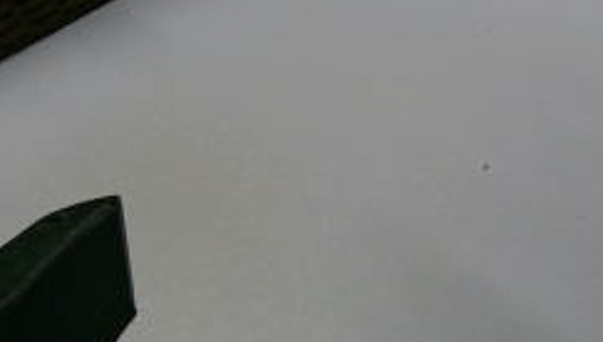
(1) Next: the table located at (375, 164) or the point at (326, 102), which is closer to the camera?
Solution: table located at (375, 164)
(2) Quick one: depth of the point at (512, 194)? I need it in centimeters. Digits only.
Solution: 22.9
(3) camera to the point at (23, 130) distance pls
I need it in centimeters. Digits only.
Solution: 35.4
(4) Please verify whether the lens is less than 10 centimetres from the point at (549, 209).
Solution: nope
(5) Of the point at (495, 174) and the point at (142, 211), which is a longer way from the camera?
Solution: point at (142, 211)
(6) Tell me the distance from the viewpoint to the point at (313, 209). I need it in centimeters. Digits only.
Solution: 25.1
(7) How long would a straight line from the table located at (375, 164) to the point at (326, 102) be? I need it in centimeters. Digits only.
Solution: 5.8
